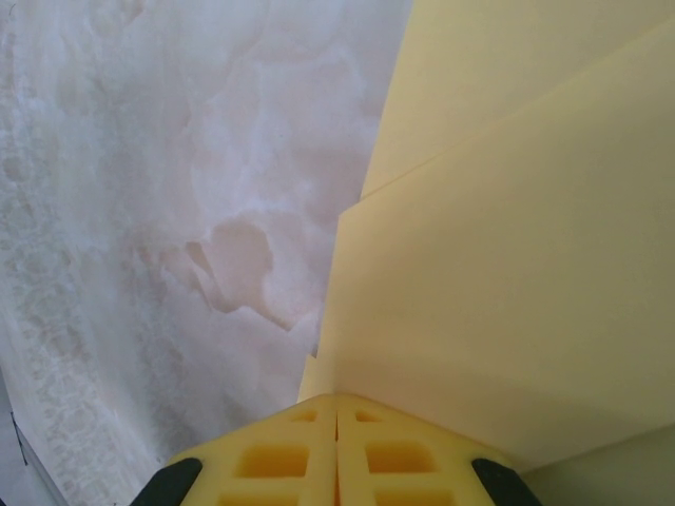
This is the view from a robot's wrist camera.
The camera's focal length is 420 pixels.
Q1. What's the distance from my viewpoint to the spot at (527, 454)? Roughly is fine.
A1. 7 cm

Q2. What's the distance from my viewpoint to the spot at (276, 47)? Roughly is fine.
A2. 8 cm

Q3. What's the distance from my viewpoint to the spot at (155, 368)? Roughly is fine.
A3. 16 cm

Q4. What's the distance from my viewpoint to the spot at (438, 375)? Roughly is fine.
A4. 7 cm

